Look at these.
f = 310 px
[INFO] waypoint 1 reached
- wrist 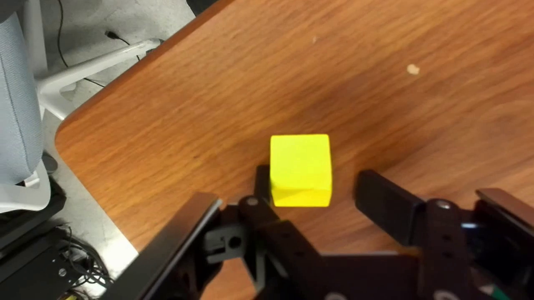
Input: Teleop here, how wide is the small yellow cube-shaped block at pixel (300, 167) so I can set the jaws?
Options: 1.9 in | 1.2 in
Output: 1.2 in
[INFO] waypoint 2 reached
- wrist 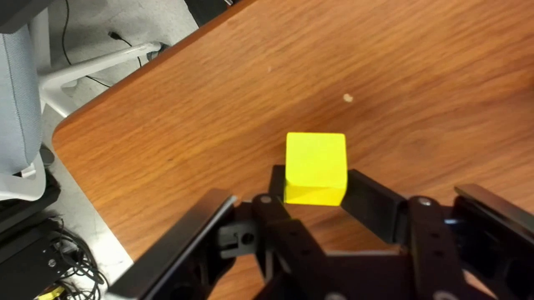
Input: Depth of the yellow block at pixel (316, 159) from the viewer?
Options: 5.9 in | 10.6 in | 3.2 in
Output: 5.9 in
